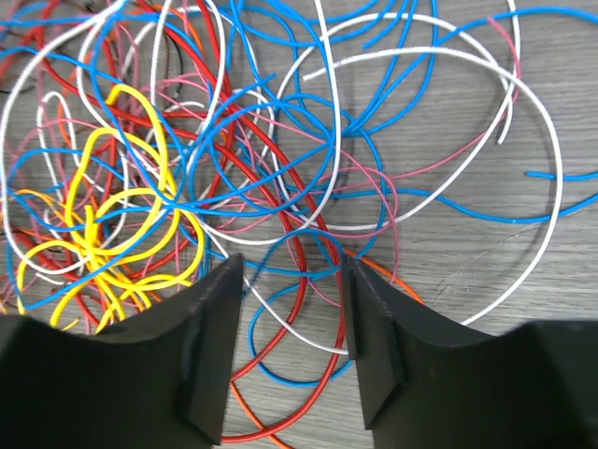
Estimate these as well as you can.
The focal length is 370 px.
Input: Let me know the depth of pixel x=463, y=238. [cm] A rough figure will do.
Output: About 16 cm
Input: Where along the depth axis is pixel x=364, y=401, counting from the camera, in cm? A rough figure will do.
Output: About 11 cm
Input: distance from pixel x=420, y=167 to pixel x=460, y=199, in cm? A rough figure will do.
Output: About 2 cm
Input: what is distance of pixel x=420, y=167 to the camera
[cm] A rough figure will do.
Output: About 16 cm
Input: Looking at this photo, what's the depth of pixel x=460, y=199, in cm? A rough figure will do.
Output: About 16 cm
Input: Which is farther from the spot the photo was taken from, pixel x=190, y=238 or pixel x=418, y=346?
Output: Pixel x=190, y=238
